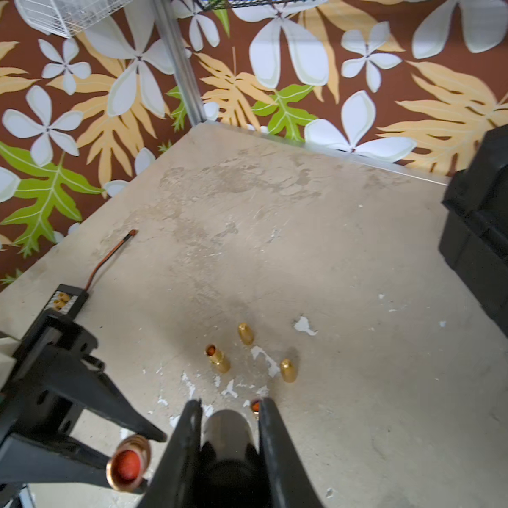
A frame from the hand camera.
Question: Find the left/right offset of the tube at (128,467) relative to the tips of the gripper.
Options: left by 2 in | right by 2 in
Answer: left by 2 in

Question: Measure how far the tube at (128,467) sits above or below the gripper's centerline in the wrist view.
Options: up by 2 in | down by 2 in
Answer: down by 2 in

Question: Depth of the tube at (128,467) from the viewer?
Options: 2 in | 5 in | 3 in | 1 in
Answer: 5 in

